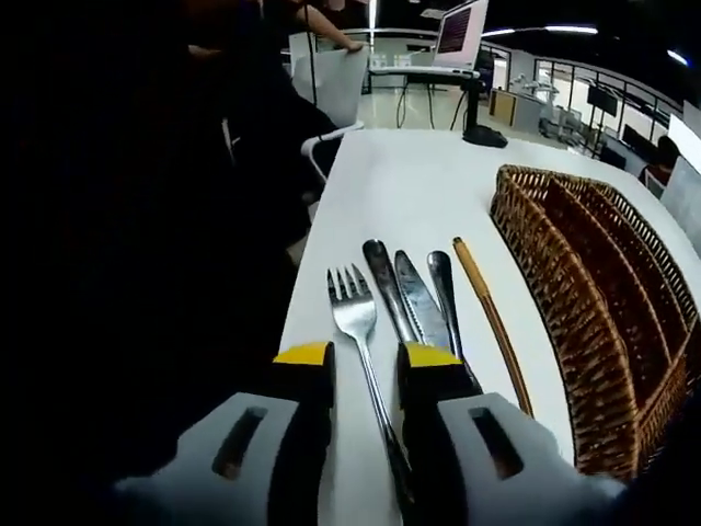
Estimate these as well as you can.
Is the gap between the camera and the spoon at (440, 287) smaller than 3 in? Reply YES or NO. NO.
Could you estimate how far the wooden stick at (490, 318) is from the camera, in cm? 13.3 cm.
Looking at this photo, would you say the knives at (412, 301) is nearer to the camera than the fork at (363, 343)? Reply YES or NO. NO.
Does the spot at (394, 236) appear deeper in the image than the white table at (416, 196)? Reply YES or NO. NO.
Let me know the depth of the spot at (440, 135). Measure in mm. 443 mm.
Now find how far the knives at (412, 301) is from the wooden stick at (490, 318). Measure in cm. 5.6 cm.
